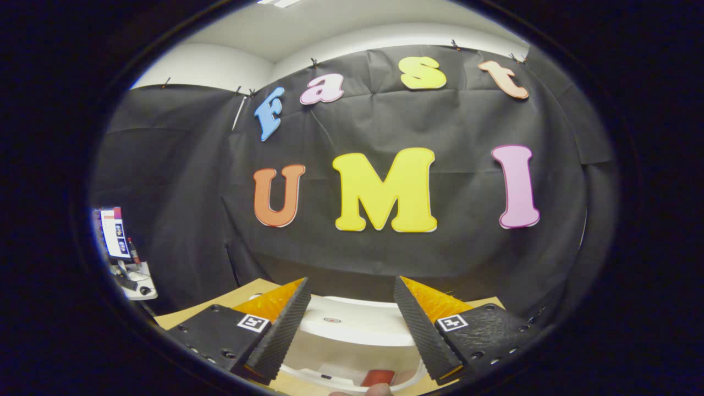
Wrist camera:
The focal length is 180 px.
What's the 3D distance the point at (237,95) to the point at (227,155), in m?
0.575 metres
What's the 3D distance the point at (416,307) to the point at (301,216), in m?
0.657 metres
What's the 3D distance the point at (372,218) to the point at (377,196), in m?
0.087 metres
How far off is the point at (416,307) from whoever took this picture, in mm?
90 millimetres
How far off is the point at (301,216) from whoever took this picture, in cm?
69.4 centimetres
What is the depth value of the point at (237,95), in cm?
85.5 centimetres
